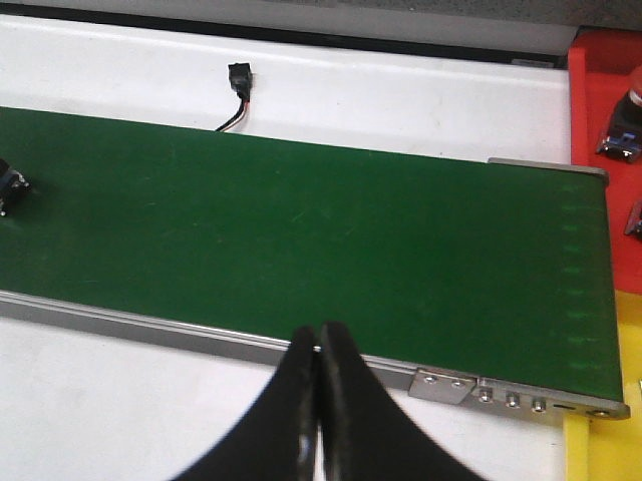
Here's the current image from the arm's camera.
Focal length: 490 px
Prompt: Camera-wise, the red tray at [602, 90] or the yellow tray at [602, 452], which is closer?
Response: yellow tray

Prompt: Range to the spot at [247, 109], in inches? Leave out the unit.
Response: 18.7

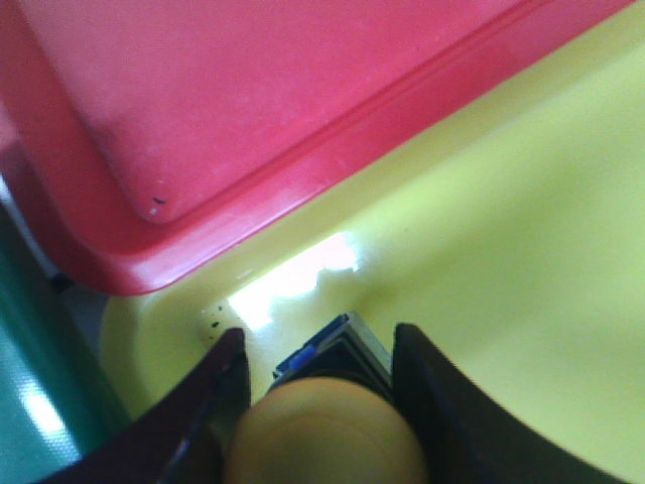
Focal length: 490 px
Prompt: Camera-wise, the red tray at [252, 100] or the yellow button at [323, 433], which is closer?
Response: yellow button

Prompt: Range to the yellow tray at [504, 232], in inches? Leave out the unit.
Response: 7.2

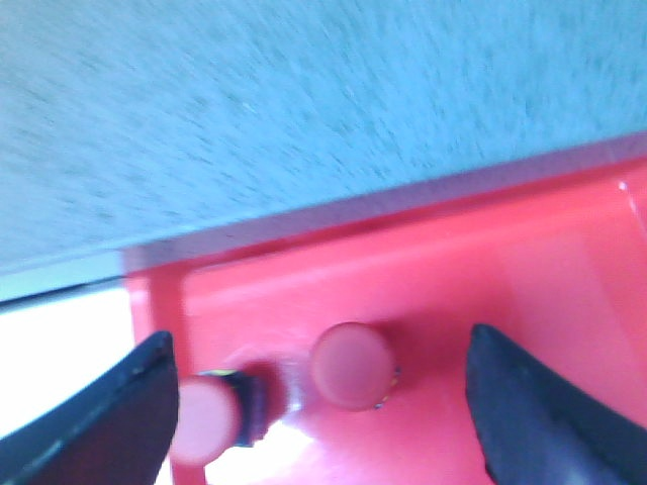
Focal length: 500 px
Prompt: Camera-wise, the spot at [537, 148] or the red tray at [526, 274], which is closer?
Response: spot at [537, 148]

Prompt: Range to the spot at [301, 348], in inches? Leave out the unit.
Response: 11.7

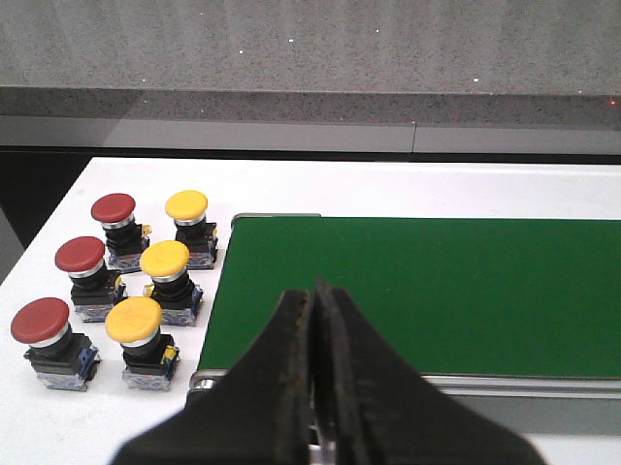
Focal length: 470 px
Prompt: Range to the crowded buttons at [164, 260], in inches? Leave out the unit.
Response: 14.9

